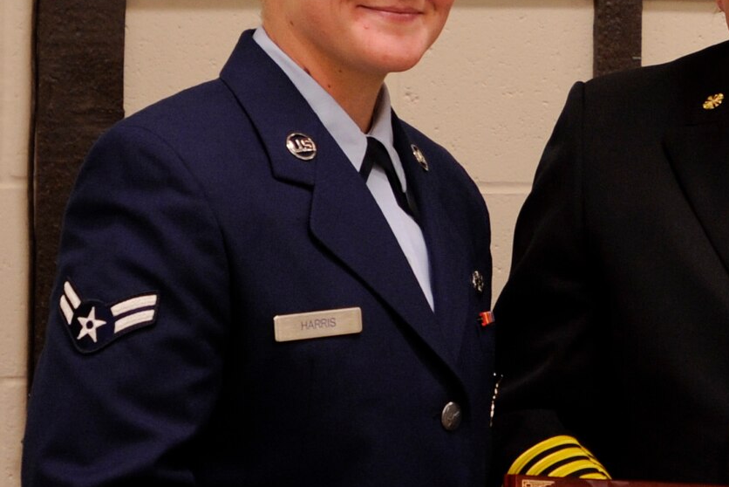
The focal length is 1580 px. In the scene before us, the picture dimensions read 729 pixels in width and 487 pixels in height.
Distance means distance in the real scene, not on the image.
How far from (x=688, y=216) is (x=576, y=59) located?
30.2 inches

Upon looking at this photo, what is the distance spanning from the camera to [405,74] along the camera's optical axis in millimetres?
2340

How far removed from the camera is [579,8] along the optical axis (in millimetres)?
2368

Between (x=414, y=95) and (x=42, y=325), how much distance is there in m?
0.63

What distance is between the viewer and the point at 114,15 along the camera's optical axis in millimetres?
2248

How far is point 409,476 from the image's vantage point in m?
1.46

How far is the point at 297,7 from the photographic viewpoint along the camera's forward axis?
1489 mm

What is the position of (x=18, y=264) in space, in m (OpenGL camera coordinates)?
(-0.49, -0.03, -2.28)

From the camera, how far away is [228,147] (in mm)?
1427

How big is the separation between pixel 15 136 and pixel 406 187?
866mm

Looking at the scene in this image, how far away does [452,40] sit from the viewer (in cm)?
234

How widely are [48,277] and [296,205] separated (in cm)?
93

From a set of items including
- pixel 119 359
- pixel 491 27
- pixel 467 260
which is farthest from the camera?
pixel 491 27

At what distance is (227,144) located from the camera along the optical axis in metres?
1.43

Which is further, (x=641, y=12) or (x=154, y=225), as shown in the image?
(x=641, y=12)

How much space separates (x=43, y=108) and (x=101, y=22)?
15 cm

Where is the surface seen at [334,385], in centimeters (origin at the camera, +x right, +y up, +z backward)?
(-3, -13, -141)

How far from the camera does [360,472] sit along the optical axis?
1.43m

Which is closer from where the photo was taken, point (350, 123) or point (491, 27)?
point (350, 123)

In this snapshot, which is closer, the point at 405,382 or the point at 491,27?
the point at 405,382

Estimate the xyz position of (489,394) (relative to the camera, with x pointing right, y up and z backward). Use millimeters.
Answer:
(129, -157, -1621)

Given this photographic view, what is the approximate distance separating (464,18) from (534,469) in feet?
3.01

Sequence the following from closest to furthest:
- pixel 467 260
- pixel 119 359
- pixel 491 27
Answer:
pixel 119 359 → pixel 467 260 → pixel 491 27
